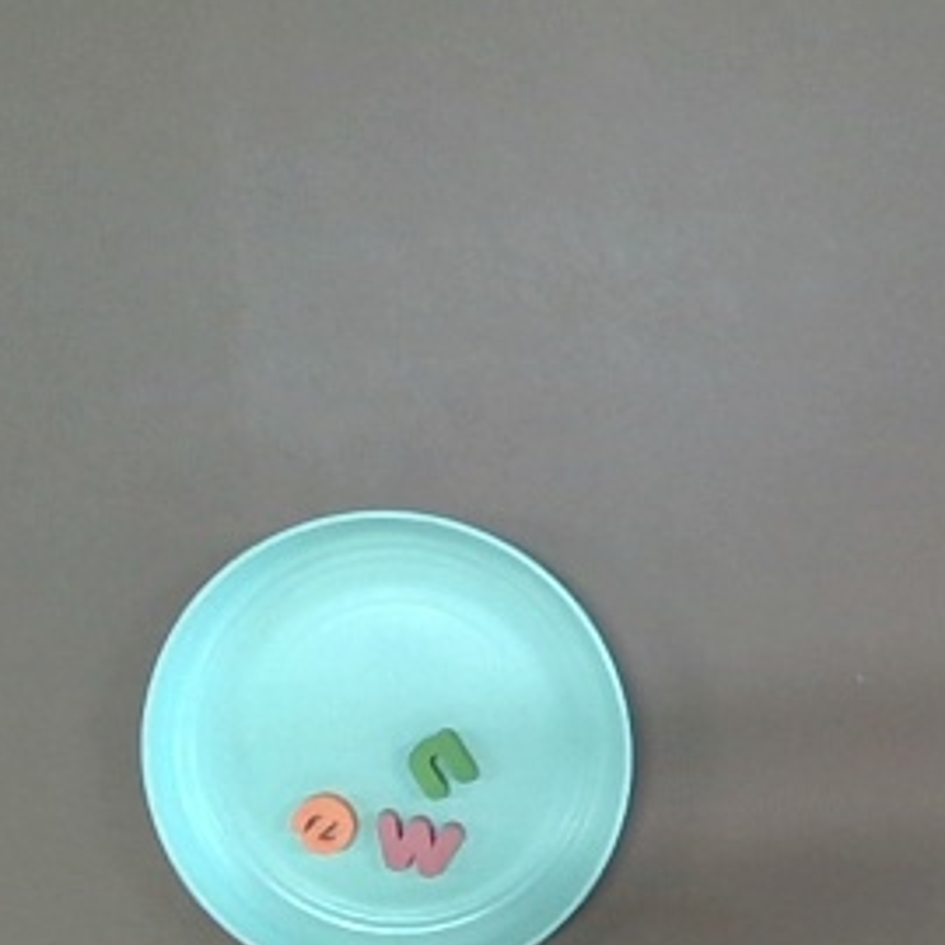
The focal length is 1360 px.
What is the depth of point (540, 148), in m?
0.544
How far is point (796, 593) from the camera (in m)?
0.563
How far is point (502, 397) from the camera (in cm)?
55.5
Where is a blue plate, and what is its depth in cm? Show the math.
Position in the image: (390, 757)
Edges: (145, 750), (631, 750)
Apparent size = 631 - 145 = 486 px
True size ≈ 19.8 cm
Depth = focal length · true size / apparent size = 1360 · 19.8 / 486 = 55.4 cm
